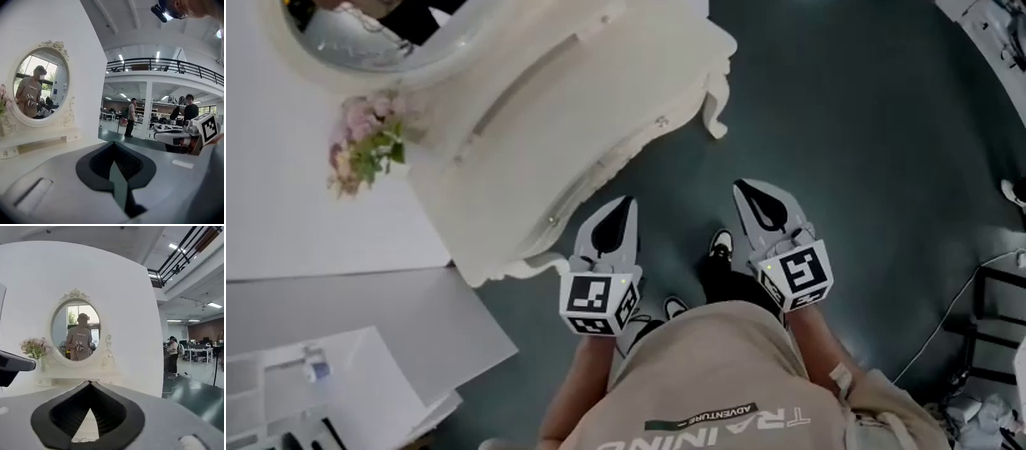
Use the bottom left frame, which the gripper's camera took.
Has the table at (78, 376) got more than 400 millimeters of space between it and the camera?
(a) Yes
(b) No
a

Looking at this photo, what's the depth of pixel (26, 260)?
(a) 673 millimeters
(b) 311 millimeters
a

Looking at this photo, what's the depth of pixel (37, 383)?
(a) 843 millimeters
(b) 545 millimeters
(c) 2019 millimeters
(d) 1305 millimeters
b

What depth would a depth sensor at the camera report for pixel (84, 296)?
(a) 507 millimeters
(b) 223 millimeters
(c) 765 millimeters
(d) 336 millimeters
c

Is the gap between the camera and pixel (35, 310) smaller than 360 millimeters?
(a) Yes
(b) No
b

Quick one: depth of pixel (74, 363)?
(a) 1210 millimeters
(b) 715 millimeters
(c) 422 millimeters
b

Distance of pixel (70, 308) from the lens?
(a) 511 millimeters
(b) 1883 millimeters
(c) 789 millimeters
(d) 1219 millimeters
c

